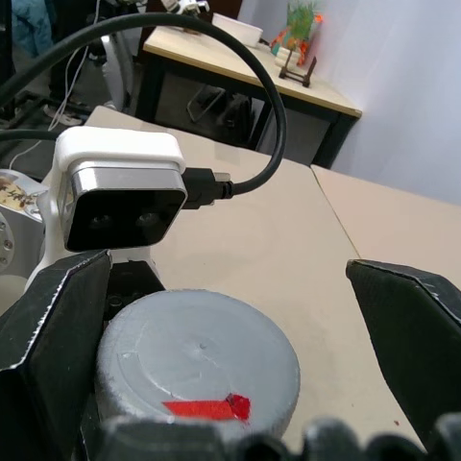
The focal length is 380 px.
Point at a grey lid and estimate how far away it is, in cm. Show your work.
Pixel: (191, 345)
Opposite edges: (100, 344), (299, 380)
Span in pixels = sqrt((299 - 100)**2 + (380 - 344)**2) = 202 px
Real span ~ 4.6 cm
Distance from the camera = focal length * real span / span in pixels = 380 * 4.6 / 202 = 8.7 cm
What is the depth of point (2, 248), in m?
0.21
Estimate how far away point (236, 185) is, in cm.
17.3
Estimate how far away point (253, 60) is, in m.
0.18
